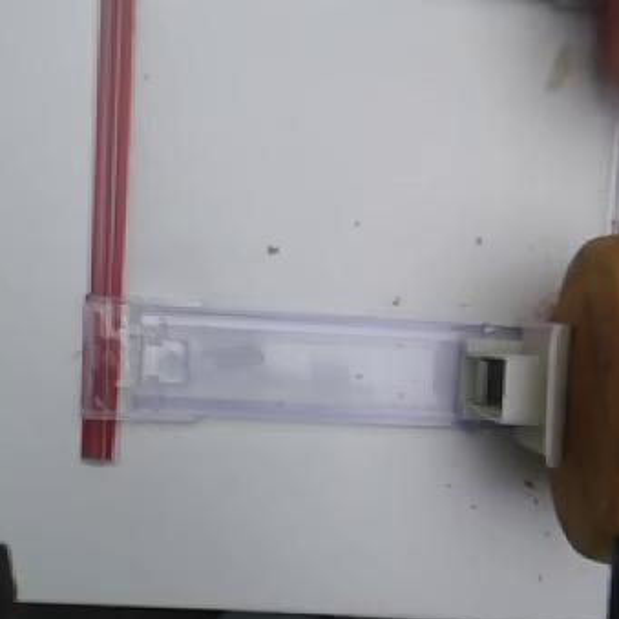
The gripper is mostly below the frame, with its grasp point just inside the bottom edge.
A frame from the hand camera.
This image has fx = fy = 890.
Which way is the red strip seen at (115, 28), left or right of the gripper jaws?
Pretty sure it's left.
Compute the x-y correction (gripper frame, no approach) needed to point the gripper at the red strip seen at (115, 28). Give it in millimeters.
Shift 57 mm to the left and 74 mm up.
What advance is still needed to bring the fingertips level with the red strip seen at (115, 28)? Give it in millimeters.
About 195 mm along the axis.
